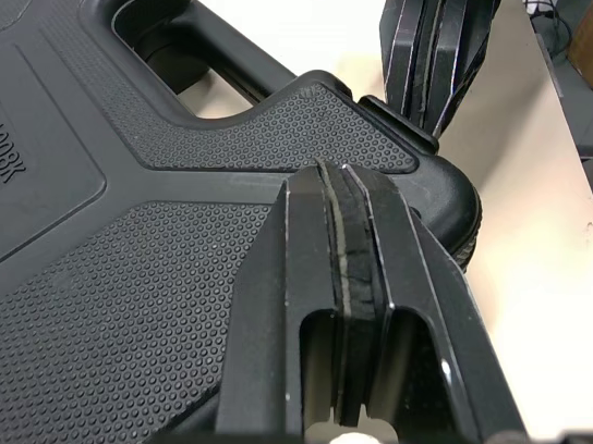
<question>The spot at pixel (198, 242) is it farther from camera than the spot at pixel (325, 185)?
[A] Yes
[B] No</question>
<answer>[A]</answer>
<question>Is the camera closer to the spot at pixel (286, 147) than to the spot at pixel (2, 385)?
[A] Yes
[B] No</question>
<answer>[B]</answer>
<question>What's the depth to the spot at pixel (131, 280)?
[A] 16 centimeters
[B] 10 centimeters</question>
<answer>[B]</answer>
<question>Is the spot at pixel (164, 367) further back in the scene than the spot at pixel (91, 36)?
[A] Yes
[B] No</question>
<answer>[B]</answer>
